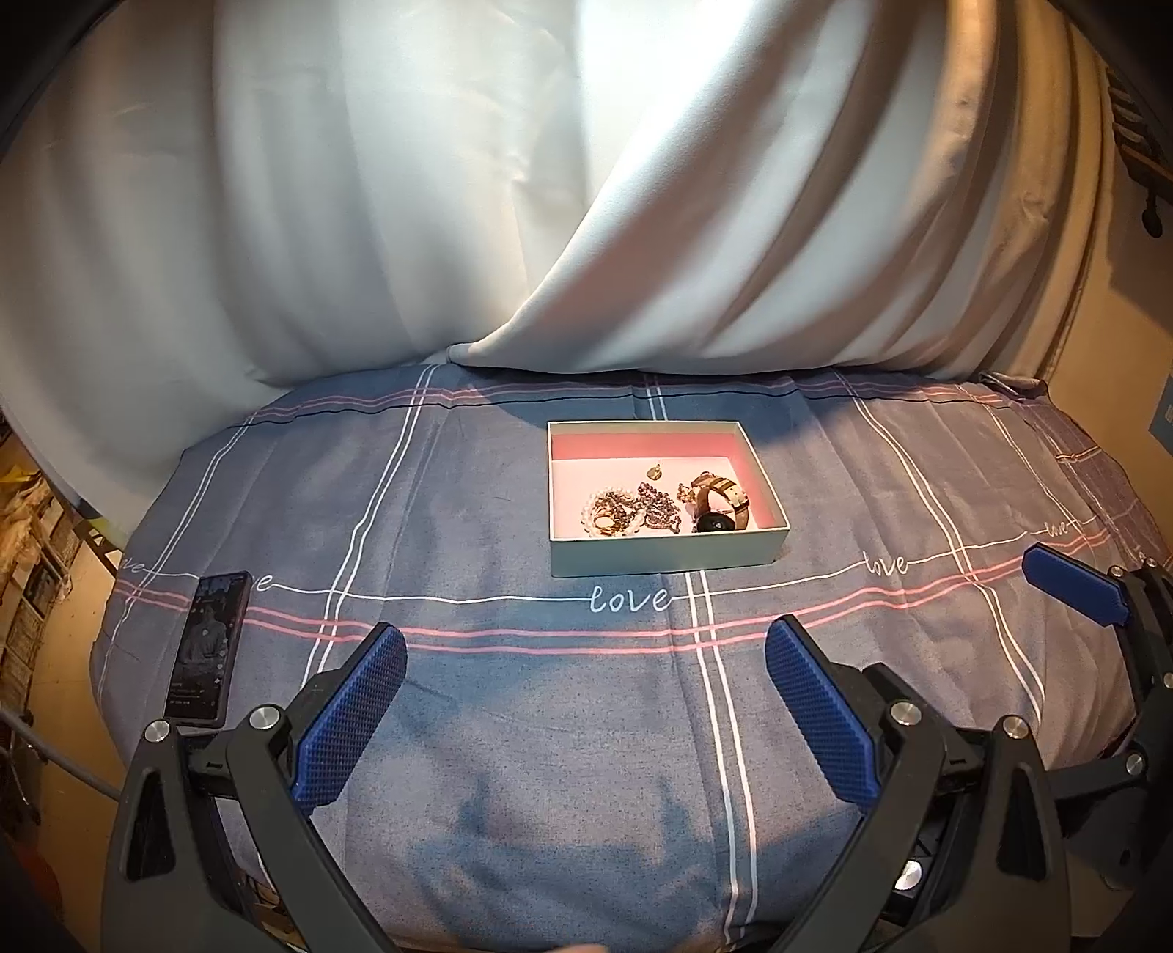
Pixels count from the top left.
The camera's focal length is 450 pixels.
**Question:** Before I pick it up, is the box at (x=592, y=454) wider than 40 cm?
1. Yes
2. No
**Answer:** 2

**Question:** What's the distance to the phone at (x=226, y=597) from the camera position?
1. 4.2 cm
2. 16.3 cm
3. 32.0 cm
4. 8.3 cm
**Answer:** 3

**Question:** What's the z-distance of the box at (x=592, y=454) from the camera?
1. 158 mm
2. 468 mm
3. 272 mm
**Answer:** 2

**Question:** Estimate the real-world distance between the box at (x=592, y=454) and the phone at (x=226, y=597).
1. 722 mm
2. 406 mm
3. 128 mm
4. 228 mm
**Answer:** 2

